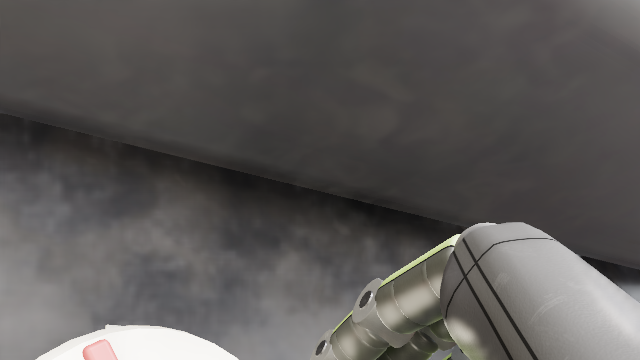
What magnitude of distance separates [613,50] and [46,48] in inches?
9.63

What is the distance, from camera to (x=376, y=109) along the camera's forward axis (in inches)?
10.69

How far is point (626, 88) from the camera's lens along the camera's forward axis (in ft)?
0.93

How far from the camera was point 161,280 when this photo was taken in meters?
0.27

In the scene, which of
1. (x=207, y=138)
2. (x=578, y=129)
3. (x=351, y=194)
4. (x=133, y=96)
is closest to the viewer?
(x=133, y=96)

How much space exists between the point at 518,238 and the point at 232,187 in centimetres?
22.3

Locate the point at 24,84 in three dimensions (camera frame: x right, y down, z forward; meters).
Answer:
(-0.121, -0.039, 0.230)

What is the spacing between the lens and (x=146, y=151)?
1.005 ft

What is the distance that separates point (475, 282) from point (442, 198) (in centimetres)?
23.6

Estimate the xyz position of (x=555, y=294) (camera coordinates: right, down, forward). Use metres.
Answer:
(0.043, 0.021, 0.102)

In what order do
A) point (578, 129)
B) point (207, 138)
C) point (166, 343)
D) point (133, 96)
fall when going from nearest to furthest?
point (166, 343), point (133, 96), point (207, 138), point (578, 129)

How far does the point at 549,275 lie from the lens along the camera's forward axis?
108 mm

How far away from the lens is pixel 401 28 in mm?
231

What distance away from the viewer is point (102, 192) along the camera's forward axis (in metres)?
0.28

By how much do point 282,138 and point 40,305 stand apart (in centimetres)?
13.1

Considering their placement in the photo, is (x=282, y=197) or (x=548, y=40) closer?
(x=548, y=40)

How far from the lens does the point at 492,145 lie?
1.015ft

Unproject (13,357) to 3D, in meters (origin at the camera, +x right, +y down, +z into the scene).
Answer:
(-0.119, 0.069, 0.218)

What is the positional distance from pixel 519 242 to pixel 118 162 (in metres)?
0.23

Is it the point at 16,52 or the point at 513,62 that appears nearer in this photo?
the point at 16,52

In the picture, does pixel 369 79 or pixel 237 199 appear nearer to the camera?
pixel 369 79

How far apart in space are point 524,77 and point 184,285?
192 mm

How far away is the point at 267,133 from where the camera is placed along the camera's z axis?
0.906 feet
